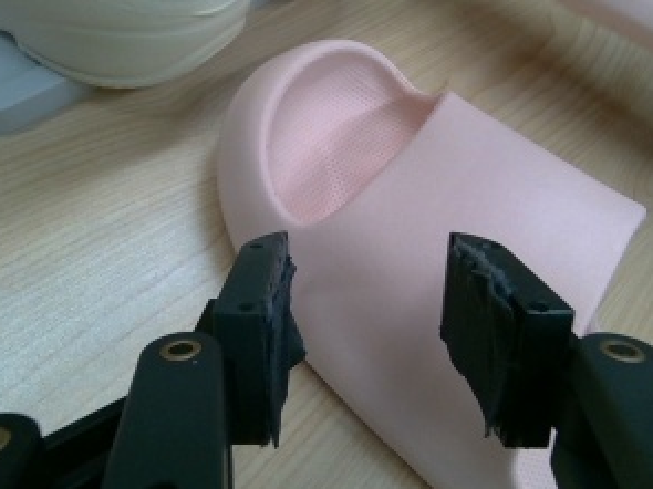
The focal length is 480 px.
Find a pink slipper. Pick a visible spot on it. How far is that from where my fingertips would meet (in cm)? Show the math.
Where the fingertips would meet: at (364, 274), depth ≈ 11.2 cm
Pink slipper: at (403, 186), depth ≈ 14.7 cm
Ahead = object depth - fingertip depth = 14.7 - 11.2 = 3.5 cm
Right of the fingertips ≈ 1.5 cm
Down from the fingertips ≈ -2.6 cm
Straight-line distance = sqrt(ahead^2 + right^2 + down^2) = sqrt(3.5^2 + 1.5^2 + (-2.6)^2) = 4.6 cm
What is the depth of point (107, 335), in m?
0.150
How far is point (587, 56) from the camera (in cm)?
33.1
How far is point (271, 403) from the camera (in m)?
0.078
